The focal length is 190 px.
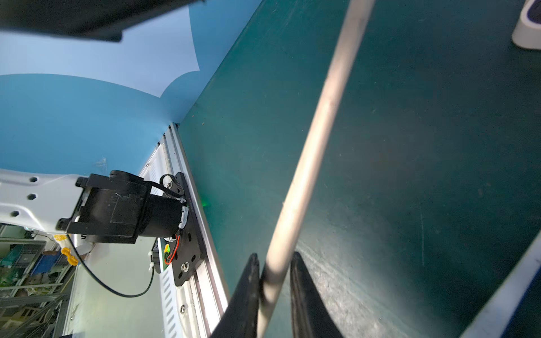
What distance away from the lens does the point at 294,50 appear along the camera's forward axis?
12.86 inches

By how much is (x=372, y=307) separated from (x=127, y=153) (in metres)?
0.634

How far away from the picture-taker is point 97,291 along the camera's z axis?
46.7cm

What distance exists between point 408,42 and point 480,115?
105 mm

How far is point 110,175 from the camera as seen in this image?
25.3 centimetres

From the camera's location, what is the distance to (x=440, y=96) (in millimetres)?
173

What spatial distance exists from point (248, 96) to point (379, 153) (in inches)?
10.00

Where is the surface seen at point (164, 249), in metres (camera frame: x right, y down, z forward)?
(-0.192, 0.154, 0.339)

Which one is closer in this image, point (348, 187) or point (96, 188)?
point (348, 187)

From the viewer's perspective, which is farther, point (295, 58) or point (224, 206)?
point (295, 58)

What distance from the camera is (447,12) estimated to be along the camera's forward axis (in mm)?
195

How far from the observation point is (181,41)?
0.452 m

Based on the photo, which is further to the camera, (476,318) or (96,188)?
(96,188)

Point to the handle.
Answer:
(316, 140)

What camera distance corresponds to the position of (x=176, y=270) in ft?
0.979

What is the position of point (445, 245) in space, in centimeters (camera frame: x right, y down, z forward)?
(12.9, 6.0, 14.0)

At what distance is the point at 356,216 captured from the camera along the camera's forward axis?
182mm

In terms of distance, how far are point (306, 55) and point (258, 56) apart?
12.8cm
